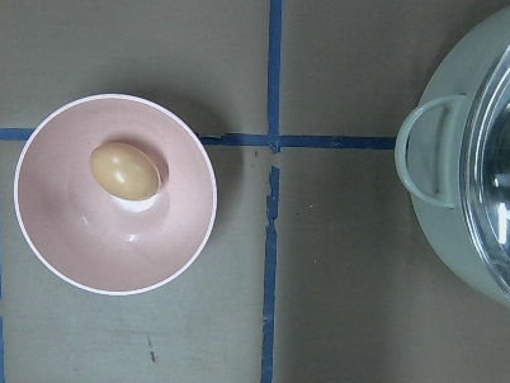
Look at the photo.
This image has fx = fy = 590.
Quick one: is the egg under 9 cm wide?
Yes.
For a 7 cm opening, is the pink bowl narrow enough?
No.
Next, the distance between the egg at pixel column 123, row 171 and the pink bowl at pixel column 109, row 245. Round it.
roughly 7 cm
Compute the depth of the egg in camera coordinates. Round it.
Its depth is about 46 cm.
